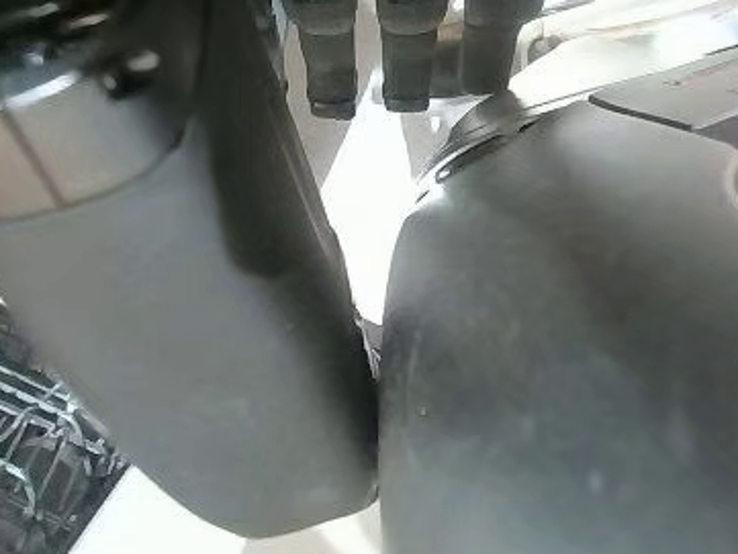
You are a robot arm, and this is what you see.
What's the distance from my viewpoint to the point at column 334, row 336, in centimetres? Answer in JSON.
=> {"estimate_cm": 7.2}
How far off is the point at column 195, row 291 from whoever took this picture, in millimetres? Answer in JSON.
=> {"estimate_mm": 58}
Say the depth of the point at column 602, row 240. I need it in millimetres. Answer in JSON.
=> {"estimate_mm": 68}
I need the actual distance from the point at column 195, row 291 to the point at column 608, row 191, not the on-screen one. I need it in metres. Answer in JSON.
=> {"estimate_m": 0.051}
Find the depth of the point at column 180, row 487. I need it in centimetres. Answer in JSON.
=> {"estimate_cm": 7.5}
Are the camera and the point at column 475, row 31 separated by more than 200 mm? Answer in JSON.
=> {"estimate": false}
